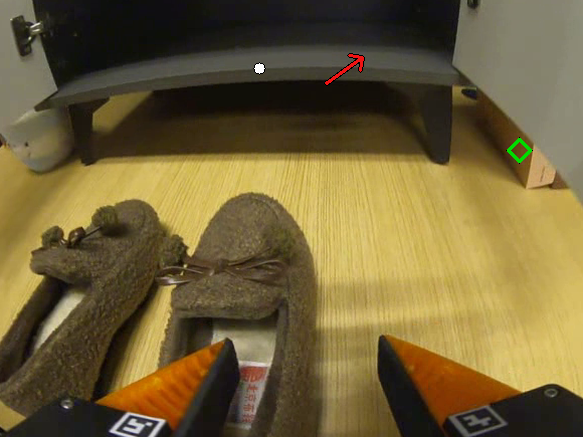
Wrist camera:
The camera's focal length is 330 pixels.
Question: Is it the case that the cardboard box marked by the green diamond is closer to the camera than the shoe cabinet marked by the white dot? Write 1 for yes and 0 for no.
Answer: 0

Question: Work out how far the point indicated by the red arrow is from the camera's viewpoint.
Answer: 10.6 in.

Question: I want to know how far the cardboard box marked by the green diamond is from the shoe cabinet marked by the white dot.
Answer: 12.2 in.

